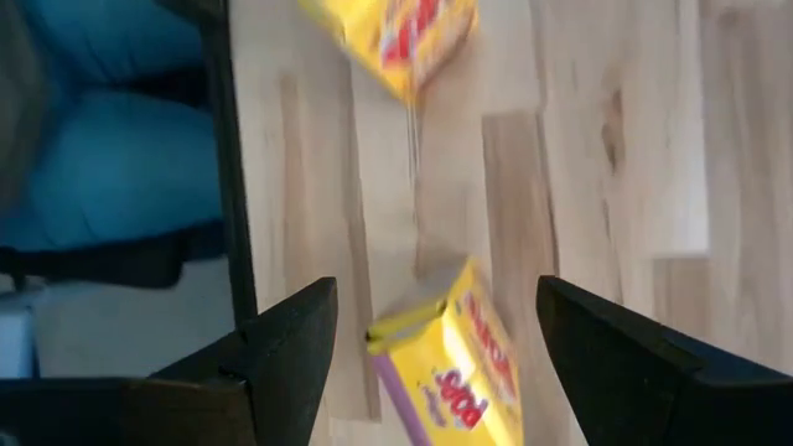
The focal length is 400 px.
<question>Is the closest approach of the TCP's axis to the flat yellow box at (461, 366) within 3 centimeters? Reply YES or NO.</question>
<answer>NO</answer>
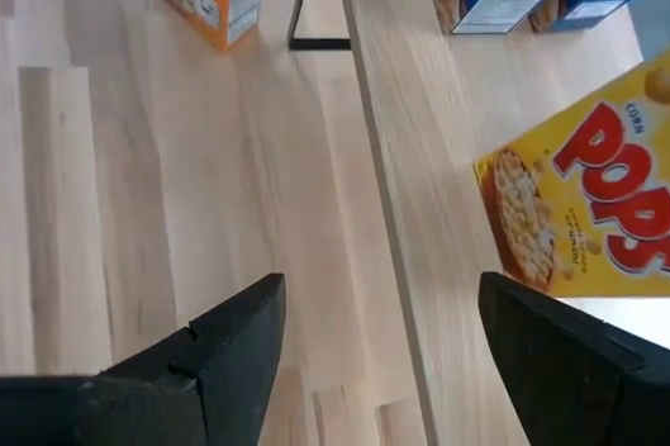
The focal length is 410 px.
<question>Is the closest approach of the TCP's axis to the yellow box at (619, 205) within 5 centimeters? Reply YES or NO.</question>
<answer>NO</answer>
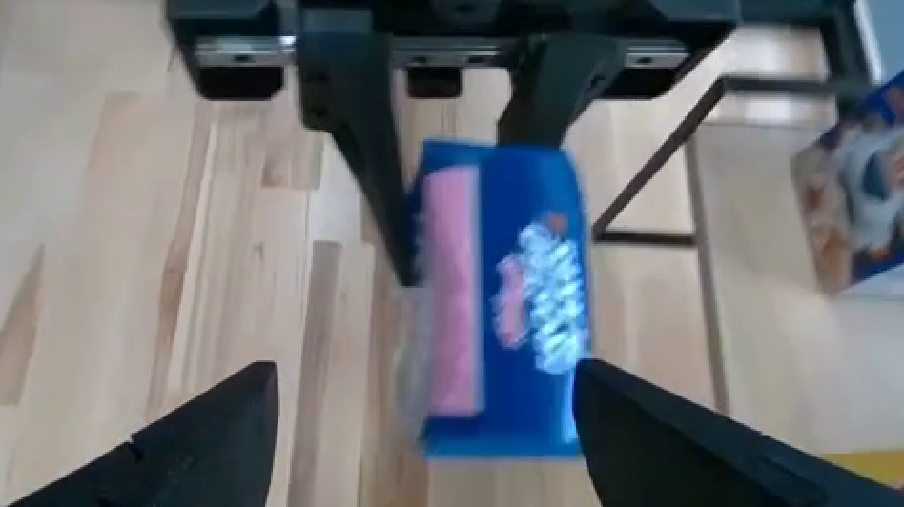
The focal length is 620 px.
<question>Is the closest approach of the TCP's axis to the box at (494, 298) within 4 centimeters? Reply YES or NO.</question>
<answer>YES</answer>
